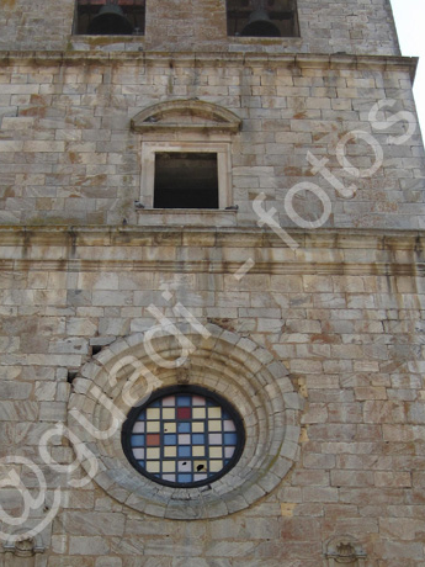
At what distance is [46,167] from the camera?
46.8ft

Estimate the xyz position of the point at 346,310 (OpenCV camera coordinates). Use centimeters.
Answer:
(155, 31, 1269)

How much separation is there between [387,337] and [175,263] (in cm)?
264

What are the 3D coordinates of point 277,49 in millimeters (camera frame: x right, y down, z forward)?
(953, -3420, 16375)

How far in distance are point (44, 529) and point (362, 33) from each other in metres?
9.46

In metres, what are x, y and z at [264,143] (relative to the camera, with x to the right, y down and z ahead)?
(0.68, -1.85, 14.70)

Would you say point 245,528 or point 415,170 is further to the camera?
point 415,170

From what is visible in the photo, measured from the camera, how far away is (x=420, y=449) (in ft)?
37.7

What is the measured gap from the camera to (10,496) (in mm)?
10880

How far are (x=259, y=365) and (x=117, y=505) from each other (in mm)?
2336

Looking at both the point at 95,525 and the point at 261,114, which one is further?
the point at 261,114

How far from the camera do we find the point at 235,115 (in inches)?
589

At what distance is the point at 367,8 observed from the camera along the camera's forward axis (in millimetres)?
17263

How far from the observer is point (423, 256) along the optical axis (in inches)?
521

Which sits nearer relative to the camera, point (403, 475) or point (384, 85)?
point (403, 475)

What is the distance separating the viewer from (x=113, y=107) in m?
15.0

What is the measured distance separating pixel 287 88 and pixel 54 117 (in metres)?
3.27

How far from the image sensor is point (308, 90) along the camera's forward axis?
15.5 m

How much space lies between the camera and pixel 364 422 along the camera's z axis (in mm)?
11667

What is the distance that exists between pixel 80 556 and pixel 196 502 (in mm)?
1349

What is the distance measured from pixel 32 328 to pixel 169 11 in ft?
22.2
